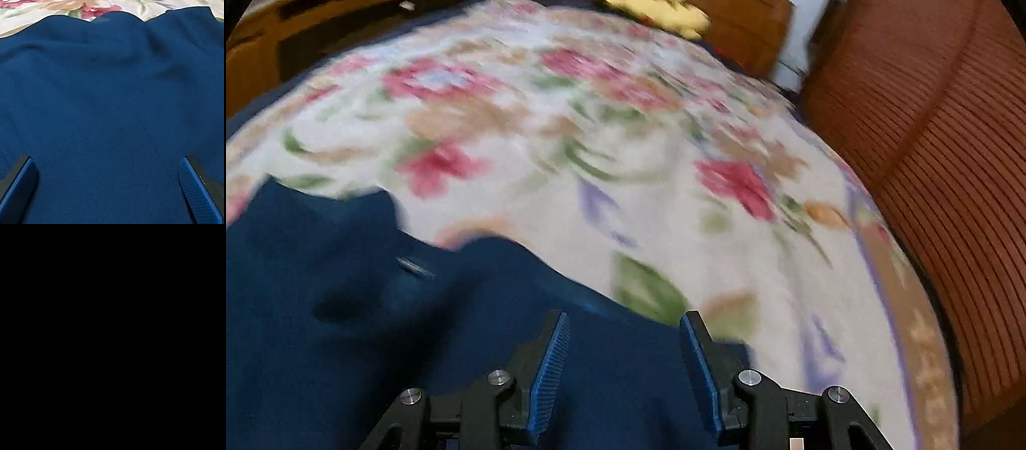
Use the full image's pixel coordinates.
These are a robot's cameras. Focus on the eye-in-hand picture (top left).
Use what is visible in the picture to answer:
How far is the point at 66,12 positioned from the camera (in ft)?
1.343

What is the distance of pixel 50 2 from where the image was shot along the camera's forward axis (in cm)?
45.6

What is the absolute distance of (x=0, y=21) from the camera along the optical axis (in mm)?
367

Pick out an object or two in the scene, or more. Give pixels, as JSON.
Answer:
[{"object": "dark blue knitted garment", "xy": [131, 95]}]

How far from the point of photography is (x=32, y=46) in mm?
233

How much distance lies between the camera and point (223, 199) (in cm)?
7.8

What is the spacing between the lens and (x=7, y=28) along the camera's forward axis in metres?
0.343

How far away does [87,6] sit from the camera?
43.7 centimetres

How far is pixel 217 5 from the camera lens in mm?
495
